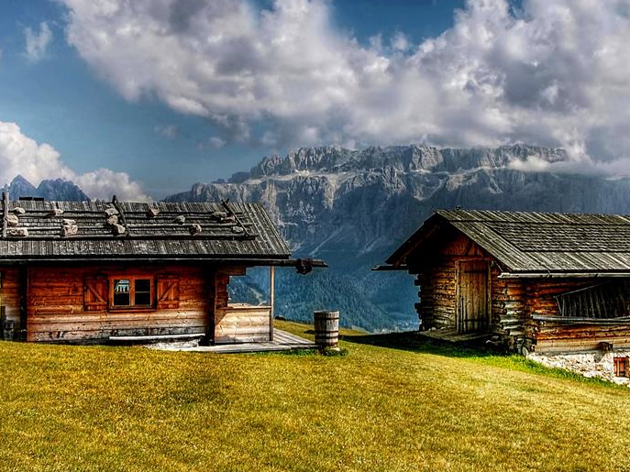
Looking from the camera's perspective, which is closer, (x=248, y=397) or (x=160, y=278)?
(x=248, y=397)

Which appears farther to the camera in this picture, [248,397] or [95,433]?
[248,397]

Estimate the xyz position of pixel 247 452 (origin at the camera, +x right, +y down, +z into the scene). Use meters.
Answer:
(-1.23, 3.93, 11.89)

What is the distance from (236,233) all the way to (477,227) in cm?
1138

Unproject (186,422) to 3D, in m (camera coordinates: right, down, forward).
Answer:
(-2.62, 3.81, 13.43)

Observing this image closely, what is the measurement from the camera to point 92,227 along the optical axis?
24479mm

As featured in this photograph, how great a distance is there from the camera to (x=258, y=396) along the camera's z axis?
51.4ft

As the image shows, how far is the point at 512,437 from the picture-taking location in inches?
538

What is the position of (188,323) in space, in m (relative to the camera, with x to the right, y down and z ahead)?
(-4.68, 3.23, 24.27)

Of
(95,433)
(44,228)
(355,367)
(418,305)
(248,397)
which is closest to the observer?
(95,433)

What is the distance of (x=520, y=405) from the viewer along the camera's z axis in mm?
16420

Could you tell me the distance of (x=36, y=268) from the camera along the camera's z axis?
74.7 feet

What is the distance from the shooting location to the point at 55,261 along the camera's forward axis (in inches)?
883

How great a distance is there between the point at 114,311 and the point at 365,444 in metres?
13.7

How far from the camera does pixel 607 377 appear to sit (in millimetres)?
28442

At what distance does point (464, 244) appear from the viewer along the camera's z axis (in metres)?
30.3

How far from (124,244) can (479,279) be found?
16.6 metres

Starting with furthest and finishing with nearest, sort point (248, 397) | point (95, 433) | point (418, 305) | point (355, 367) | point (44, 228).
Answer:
point (418, 305) → point (44, 228) → point (355, 367) → point (248, 397) → point (95, 433)

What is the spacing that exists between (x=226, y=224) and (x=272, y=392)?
11.6m

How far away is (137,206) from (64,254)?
489cm

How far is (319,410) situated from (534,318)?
48.5ft

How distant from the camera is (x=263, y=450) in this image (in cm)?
1201

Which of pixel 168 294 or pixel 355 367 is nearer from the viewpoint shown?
pixel 355 367
